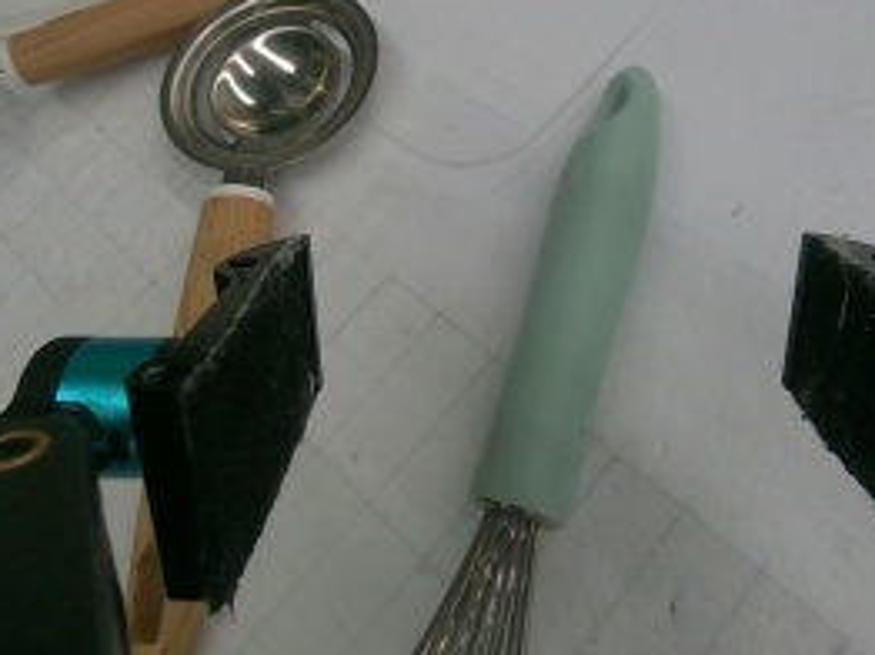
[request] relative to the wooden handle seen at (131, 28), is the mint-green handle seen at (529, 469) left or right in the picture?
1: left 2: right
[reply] 2
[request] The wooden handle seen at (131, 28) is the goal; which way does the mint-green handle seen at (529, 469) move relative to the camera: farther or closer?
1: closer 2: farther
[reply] 2
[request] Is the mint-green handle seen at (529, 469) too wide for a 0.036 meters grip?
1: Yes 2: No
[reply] 2
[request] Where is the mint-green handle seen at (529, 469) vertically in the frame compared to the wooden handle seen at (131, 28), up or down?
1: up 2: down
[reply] 2
